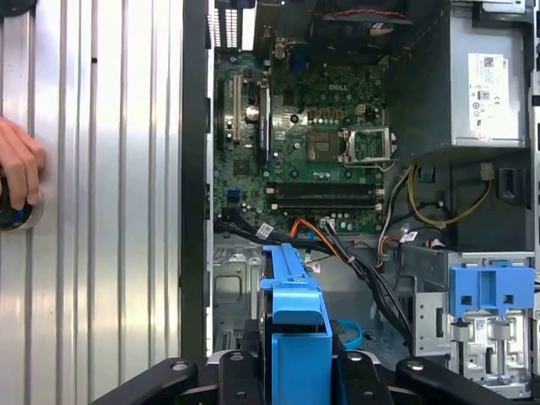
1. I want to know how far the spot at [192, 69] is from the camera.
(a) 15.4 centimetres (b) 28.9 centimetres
(b) 28.9 centimetres
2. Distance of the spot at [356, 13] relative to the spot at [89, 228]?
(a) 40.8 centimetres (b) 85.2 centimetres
(a) 40.8 centimetres
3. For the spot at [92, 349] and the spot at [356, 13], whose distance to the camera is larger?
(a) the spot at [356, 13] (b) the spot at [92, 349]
(b) the spot at [92, 349]
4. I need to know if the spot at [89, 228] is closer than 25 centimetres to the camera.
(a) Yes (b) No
(b) No
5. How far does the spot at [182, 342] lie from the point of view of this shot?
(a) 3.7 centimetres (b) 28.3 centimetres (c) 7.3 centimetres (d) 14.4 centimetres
(b) 28.3 centimetres
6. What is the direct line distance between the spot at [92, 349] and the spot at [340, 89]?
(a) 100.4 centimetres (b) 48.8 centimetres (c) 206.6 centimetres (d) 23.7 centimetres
(b) 48.8 centimetres
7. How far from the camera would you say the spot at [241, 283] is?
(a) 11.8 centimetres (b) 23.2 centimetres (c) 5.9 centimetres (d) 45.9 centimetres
(d) 45.9 centimetres
